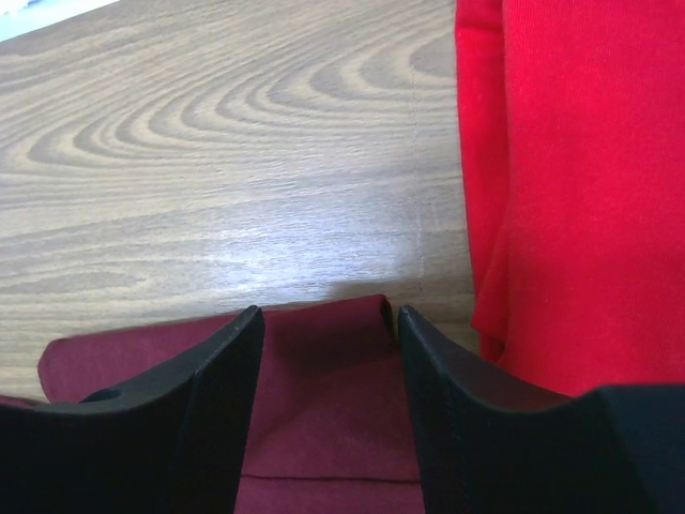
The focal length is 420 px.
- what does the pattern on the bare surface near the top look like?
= It has curved, nested grain lines in darker brown on a lighter tan background.
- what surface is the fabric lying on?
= A wood-grain tabletop or board
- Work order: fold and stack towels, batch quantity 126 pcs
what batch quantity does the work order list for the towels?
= The work order lists a batch quantity of 126 pcs.
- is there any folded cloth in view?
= Yes, there is folded cloth in view.
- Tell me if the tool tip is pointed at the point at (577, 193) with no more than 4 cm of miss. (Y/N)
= N.
